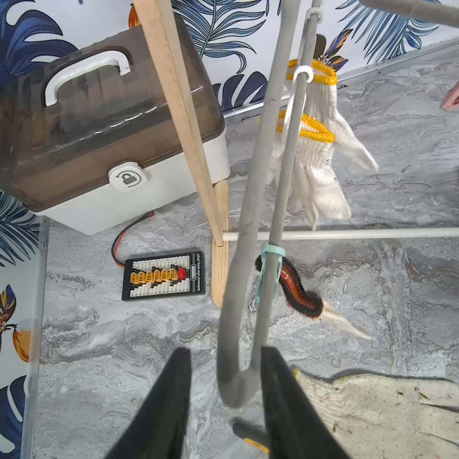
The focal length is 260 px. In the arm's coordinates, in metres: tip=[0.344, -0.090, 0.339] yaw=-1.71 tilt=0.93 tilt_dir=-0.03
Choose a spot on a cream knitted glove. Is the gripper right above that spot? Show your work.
Cream knitted glove: pixel (381, 415)
Going straight down, the gripper lands at: (227, 362)
Error right in the image ≈ 0.158 m
Error up in the image ≈ -0.069 m
Image right, in the arm's axes = (cos(yaw), sin(yaw)) = (cos(-1.71), sin(-1.71)) = (-0.139, -0.990)
Image up, in the arm's axes = (-sin(yaw), cos(yaw)) = (0.990, -0.139)
Move = error right × image right + error up × image up = 0.158 × (-0.139, -0.990) + (-0.069) × (0.990, -0.139) = (-0.090, -0.147) m
New position = tip + move = (0.344, -0.090) + (-0.090, -0.147) = (0.254, -0.237) m
Length of the move = √((-0.090)² + (-0.147)²) = 0.172 m
Lined up (within 0.02 m)? 0.172 ≥ 0.02, so no
